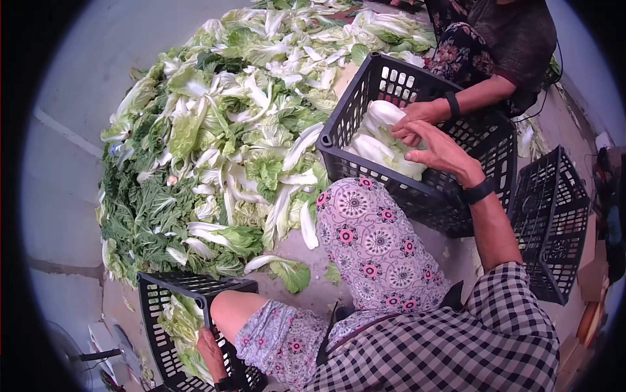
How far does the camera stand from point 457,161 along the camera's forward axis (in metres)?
0.272

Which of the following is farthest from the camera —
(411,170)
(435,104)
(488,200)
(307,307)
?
(307,307)

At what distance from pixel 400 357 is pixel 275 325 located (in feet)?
0.853

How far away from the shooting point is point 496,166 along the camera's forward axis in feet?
1.394

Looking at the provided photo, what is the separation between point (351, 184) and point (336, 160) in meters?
0.189

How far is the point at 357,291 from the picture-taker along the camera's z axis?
324mm

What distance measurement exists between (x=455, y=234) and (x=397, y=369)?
0.524 metres

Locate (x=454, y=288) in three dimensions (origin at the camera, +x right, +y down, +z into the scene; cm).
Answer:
(23.0, 16.4, 29.1)

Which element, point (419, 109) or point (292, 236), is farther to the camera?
point (292, 236)

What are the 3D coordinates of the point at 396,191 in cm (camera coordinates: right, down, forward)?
(15.9, -2.1, 45.8)

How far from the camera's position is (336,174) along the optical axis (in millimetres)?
551

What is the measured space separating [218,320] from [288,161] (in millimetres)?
499

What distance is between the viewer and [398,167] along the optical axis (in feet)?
1.694

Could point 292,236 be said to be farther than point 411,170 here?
Yes

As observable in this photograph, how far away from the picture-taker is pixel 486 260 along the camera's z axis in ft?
0.844

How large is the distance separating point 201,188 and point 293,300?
1.586 ft

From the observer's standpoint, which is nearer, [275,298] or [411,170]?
[411,170]

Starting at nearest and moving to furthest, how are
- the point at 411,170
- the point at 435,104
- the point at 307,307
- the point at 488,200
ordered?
the point at 488,200 → the point at 435,104 → the point at 411,170 → the point at 307,307

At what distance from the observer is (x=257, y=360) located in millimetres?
288

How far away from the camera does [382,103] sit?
18.46 inches

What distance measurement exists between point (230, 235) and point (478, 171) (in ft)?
2.144

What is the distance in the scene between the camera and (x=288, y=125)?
2.021 ft

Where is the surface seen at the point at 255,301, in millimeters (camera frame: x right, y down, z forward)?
(-158, 215, 369)
